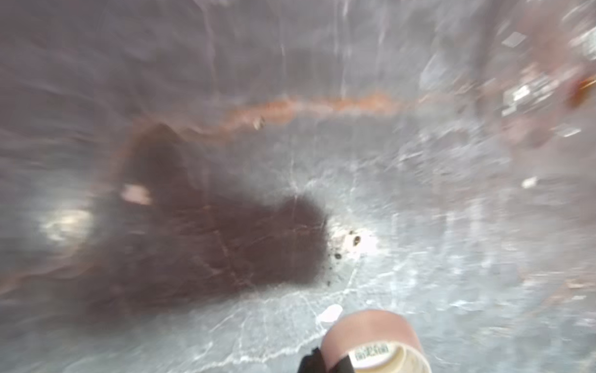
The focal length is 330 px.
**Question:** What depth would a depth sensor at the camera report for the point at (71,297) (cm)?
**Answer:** ~10.0 cm.

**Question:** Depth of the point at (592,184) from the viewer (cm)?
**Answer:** ~15.2 cm.

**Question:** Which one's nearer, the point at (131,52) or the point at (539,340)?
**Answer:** The point at (131,52).

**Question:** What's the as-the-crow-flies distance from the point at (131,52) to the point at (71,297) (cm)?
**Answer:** ~6.6 cm.

